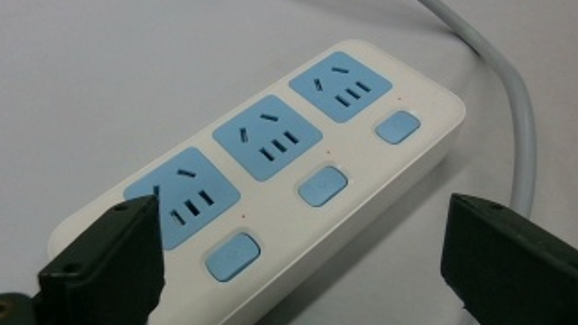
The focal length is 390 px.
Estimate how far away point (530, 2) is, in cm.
24.7
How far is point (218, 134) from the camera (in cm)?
16.2
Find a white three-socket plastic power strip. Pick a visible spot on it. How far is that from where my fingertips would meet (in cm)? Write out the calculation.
Where the fingertips would meet: at (306, 215), depth ≈ 11.4 cm
White three-socket plastic power strip: at (270, 197), depth ≈ 14.4 cm
Ahead = object depth − fingertip depth = 14.4 − 11.4 = 3.0 cm
Right of the fingertips ≈ -1.1 cm
Down from the fingertips ≈ -0.5 cm
Total distance = √(ahead² + right² + down²) = √(3.0² + (-1.1)² + (-0.5)²) = 3.2 cm
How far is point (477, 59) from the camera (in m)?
0.22
